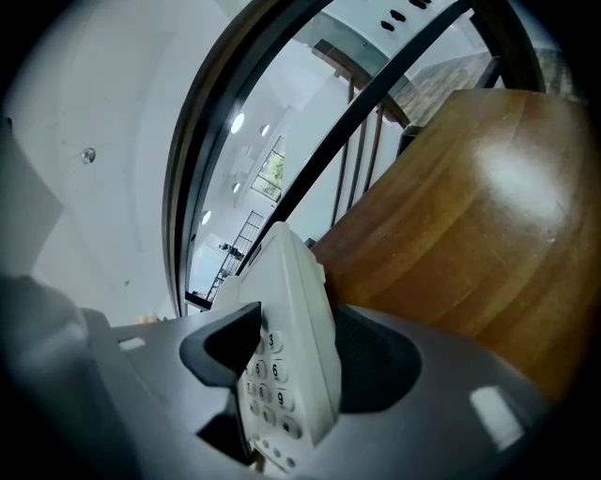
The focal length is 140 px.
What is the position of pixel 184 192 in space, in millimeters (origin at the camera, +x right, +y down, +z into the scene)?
(-248, -97, 253)

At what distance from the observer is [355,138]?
1.468m

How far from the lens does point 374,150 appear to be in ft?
4.800

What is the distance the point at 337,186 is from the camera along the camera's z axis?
5.960ft

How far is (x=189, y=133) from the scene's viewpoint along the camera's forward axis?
0.184m

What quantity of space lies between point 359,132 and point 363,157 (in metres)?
0.311

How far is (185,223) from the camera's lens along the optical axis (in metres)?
0.303

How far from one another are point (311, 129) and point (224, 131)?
1.764m

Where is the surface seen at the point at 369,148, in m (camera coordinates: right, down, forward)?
(0.881, -1.099, 1.475)

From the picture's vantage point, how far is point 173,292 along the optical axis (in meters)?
0.518

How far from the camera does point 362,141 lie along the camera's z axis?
57.14 inches

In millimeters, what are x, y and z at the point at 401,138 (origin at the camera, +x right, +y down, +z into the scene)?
(1230, -1183, 1260)

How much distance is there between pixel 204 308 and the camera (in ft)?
2.162

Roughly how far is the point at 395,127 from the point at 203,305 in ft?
8.222

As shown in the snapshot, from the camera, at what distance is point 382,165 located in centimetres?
153.0

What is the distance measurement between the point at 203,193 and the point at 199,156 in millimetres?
97
